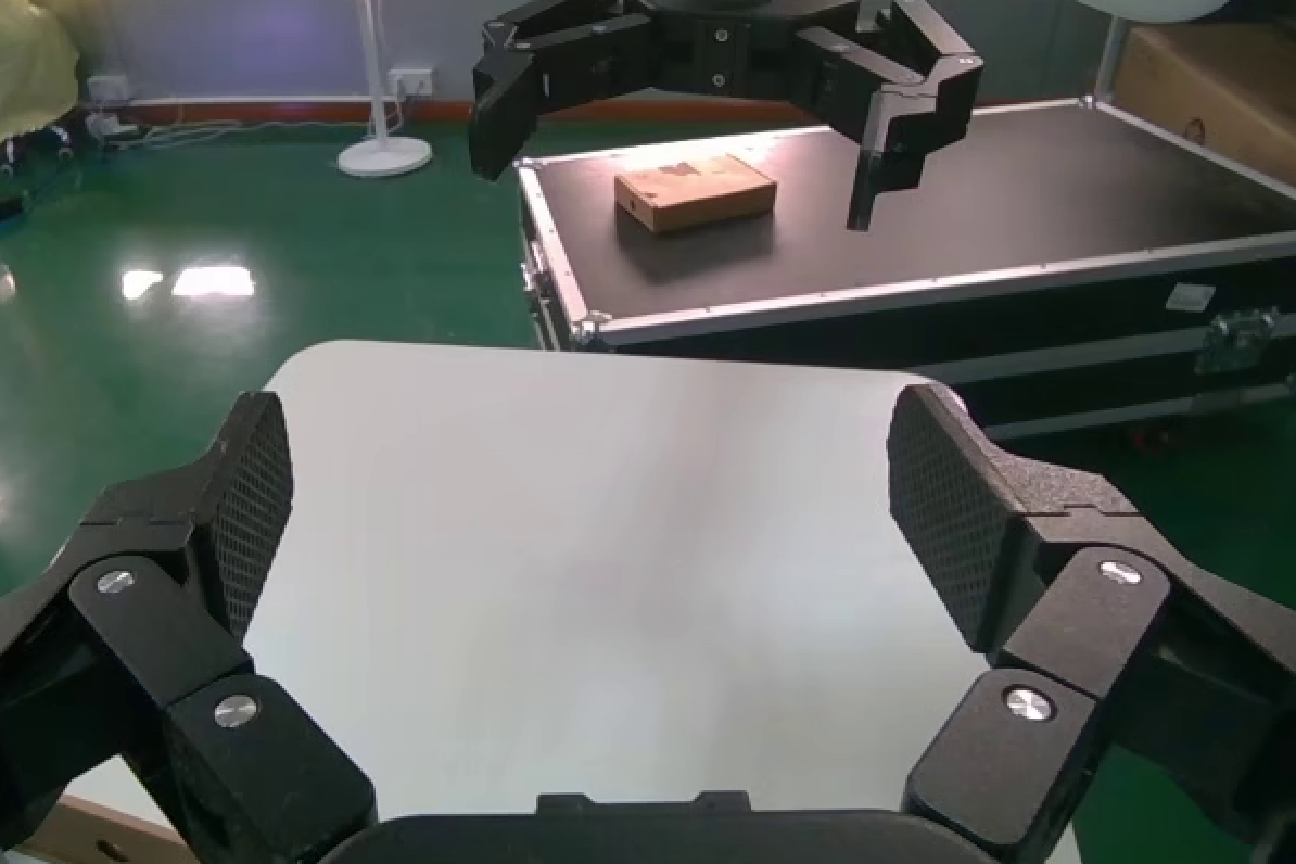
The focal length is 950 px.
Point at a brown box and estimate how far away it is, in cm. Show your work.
Position in the image: (676, 196)
Edges: (623, 206), (774, 180)
Size in pixels = √((774 − 623)² + (206 − 180)²) = 153 px
Physical size ≈ 26.7 cm
Depth = focal length × physical size ÷ size in pixels = 950 × 26.7 ÷ 153 = 165.8 cm
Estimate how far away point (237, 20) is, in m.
3.391
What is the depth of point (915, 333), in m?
1.417
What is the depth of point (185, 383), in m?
2.166
